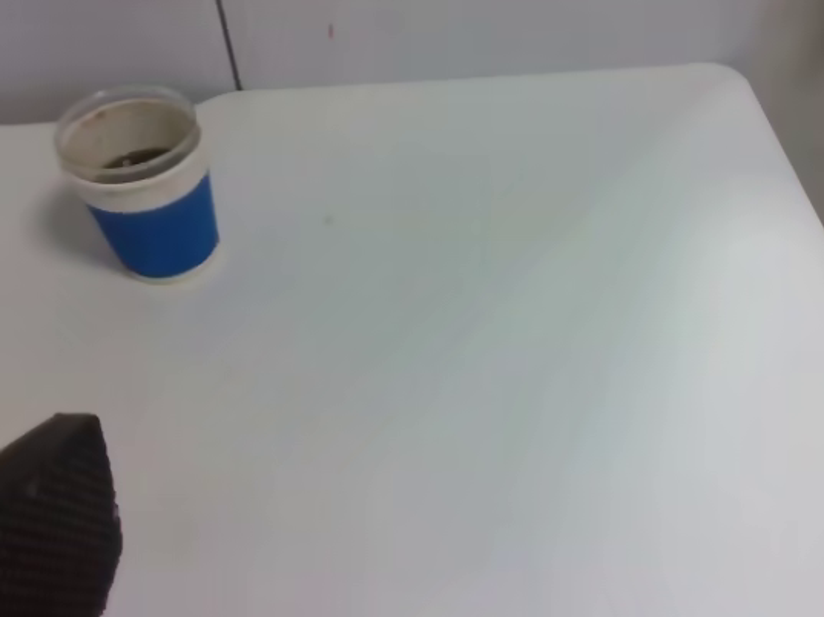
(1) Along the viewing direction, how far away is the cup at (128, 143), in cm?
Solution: 51.9 cm
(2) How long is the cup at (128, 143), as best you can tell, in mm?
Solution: 112 mm
